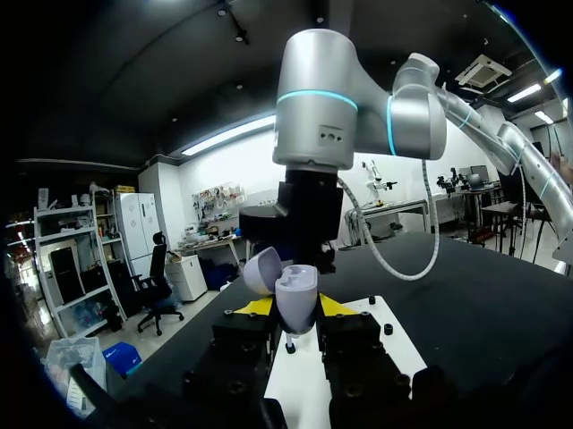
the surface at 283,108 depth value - 0.6 ft.
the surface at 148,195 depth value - 8.4 ft.
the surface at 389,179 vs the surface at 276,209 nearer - The surface at 276,209.
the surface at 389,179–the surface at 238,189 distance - 8.4 ft.
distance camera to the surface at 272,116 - 8.4 ft.
